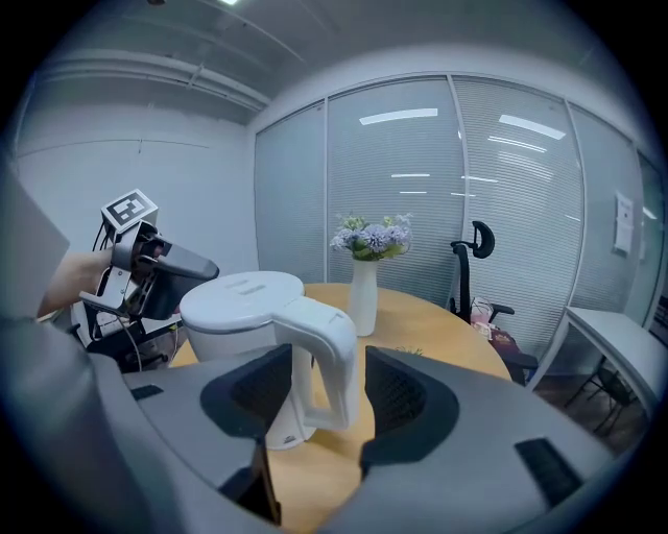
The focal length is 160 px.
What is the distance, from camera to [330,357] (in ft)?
0.323

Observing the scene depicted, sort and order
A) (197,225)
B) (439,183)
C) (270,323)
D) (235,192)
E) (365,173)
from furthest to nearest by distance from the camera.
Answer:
(235,192) > (197,225) > (365,173) > (439,183) > (270,323)

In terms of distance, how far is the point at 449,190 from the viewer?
861 millimetres

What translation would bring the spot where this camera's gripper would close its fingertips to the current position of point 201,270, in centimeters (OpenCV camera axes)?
(-15.3, -5.1, 5.5)

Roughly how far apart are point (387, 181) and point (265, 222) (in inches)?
56.34

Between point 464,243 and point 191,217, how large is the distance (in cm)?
240.9

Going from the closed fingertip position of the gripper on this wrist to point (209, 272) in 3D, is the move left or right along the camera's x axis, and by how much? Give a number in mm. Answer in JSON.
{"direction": "left", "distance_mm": 147}

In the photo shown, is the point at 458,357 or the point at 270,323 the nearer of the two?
the point at 270,323

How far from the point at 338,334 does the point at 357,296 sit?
34.0cm

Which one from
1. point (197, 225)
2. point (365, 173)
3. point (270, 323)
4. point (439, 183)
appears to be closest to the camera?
point (270, 323)

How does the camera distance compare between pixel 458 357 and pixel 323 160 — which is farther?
pixel 323 160

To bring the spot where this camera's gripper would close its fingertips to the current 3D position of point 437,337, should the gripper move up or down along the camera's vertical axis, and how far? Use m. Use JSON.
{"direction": "down", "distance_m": 0.162}

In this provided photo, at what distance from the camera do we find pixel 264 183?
1672 millimetres

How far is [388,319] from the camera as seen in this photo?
541 millimetres

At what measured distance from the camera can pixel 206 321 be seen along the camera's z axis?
95 millimetres

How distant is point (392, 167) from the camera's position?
1009 millimetres

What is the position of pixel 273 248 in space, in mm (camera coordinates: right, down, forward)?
(-696, -243, 1810)

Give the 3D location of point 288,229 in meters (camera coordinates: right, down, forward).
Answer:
(-0.469, -0.420, 1.630)

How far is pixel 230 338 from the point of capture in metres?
0.104

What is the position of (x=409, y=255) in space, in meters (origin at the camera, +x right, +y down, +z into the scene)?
(0.575, -0.105, 1.103)

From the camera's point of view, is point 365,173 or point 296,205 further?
point 296,205

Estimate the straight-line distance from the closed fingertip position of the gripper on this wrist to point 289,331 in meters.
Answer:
0.027

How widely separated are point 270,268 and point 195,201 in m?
1.200

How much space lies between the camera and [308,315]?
112 millimetres

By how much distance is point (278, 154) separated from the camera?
1485mm

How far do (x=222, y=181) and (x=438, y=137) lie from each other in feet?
7.240

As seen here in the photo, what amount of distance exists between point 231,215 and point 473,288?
2.516m
